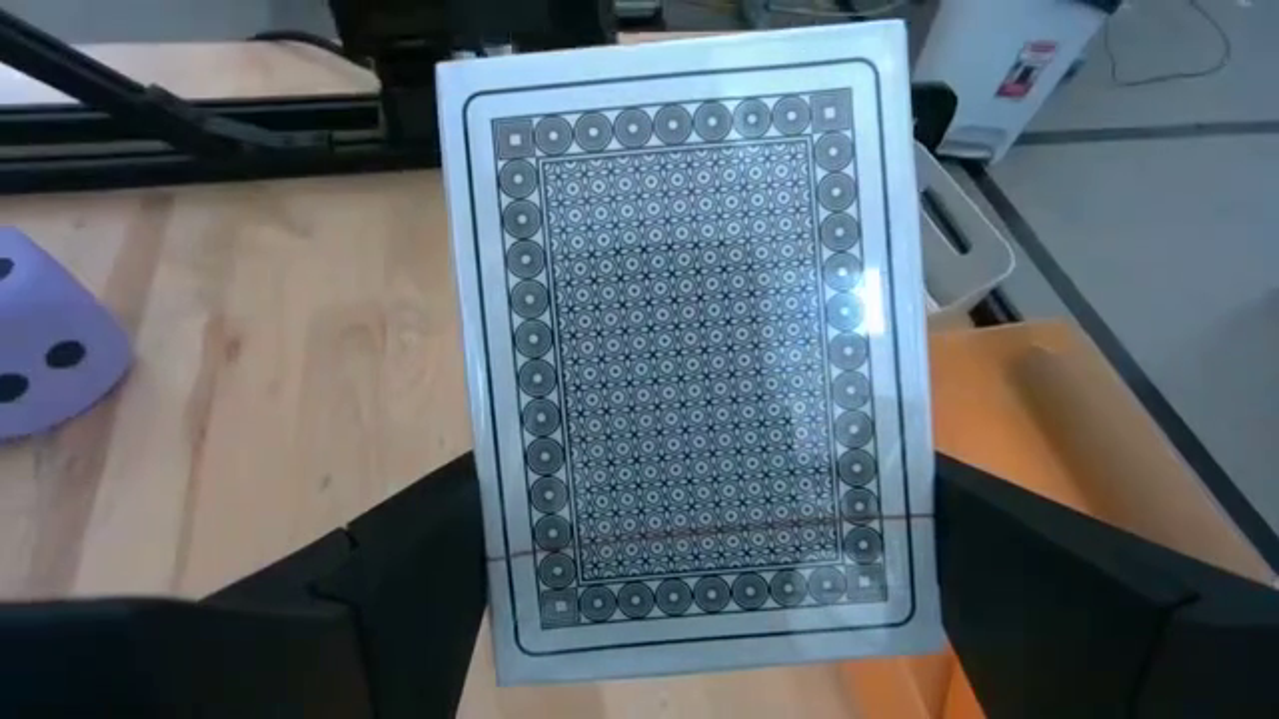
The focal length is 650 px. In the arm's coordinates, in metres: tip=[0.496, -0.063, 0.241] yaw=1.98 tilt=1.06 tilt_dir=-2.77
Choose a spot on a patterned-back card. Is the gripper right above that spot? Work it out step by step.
Patterned-back card: pixel (688, 342)
Spot straight below the gripper: (704, 472)
Gap right in the picture ≈ -0.006 m
Gap up in the picture ≈ 0.007 m
Picture right, in the arm's axes = (cos(yaw), sin(yaw)) = (cos(1.98), sin(1.98)) = (-0.398, 0.917)
Picture up, in the arm's axes = (-sin(yaw), cos(yaw)) = (-0.917, -0.398)
Move = gap right × picture right + gap up × picture up = -0.006 × (-0.398, 0.917) + 0.007 × (-0.917, -0.398) = (-0.004, -0.008) m
New position = tip + move = (0.496, -0.063) + (-0.004, -0.008) = (0.492, -0.071) m
Distance to move = √((-0.004)² + (-0.008)²) = 0.009 m
Lined up (within 0.02 m)? 0.009 < 0.02, so yes
